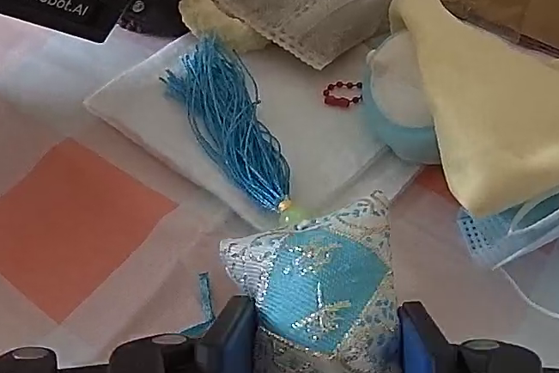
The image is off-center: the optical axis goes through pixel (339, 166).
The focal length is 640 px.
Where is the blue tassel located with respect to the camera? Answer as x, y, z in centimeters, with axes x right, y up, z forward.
(-3.1, 1.8, 21.7)
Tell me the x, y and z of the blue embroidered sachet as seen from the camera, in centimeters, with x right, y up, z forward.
(0.1, -2.7, 12.2)
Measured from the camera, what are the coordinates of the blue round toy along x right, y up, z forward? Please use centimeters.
(2.1, 1.6, 19.9)
